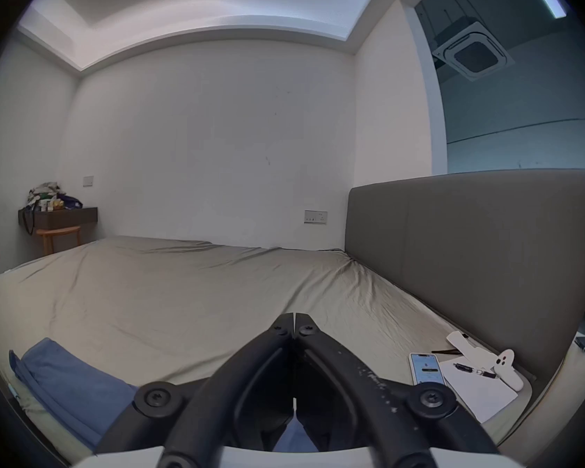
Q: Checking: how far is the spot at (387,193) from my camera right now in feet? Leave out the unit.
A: 3
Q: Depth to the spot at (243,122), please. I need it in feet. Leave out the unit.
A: 4
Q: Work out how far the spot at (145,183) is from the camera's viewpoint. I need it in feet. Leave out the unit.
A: 4
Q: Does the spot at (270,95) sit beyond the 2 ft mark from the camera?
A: Yes.
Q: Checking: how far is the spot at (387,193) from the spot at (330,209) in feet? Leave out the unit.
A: 2
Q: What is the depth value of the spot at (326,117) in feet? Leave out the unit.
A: 5
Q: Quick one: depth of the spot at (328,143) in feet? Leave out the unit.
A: 5
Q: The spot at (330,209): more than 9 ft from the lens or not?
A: No.
